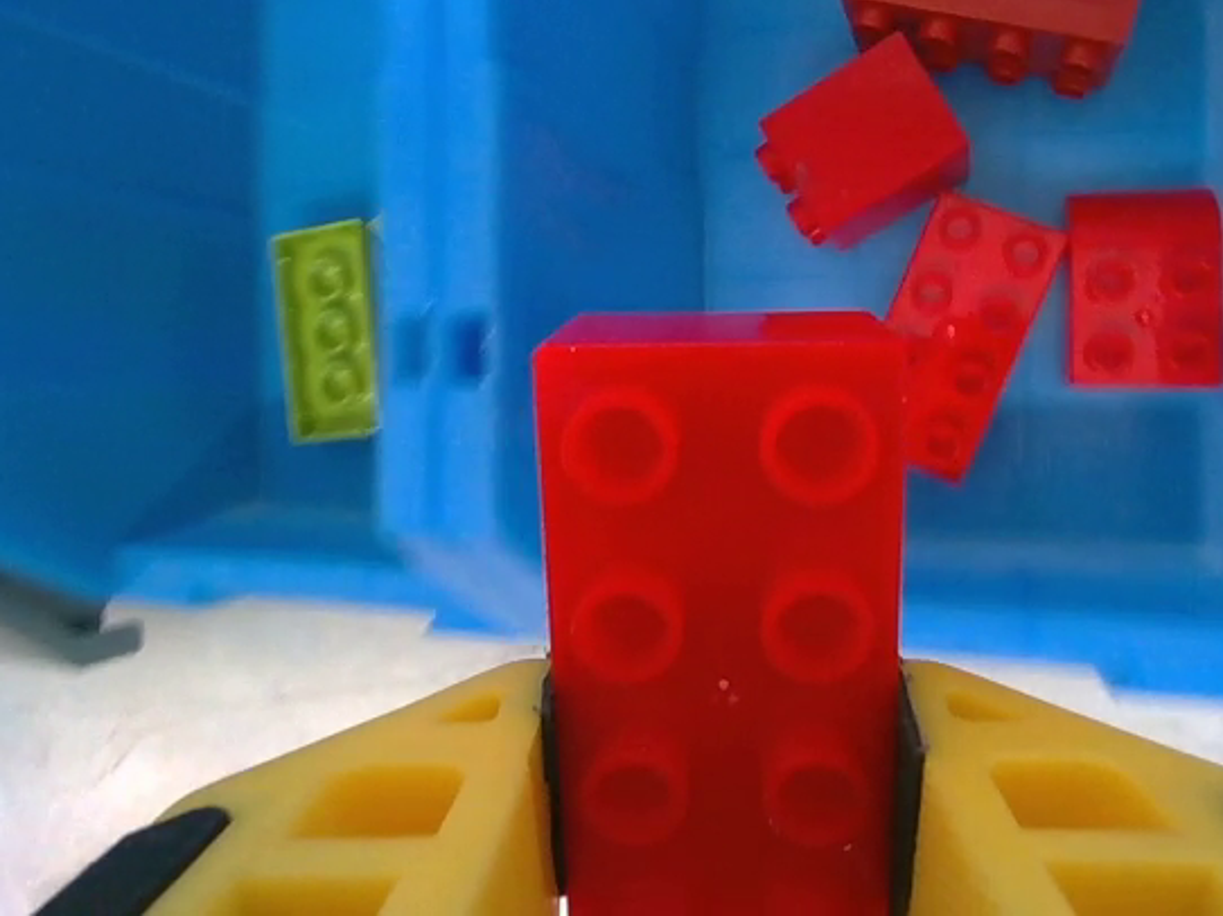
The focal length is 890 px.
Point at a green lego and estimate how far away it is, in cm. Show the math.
Location: (323, 262)
Edges: (319, 227), (338, 439)
Size in pixels = √((338 - 319)² + (439 - 227)²) = 213 px
Actual size ≈ 6.4 cm
Distance = focal length × actual size / size in pixels = 890 × 6.4 / 213 = 26.7 cm
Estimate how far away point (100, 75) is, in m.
0.238
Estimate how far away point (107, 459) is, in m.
0.239
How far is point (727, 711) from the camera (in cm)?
8.0
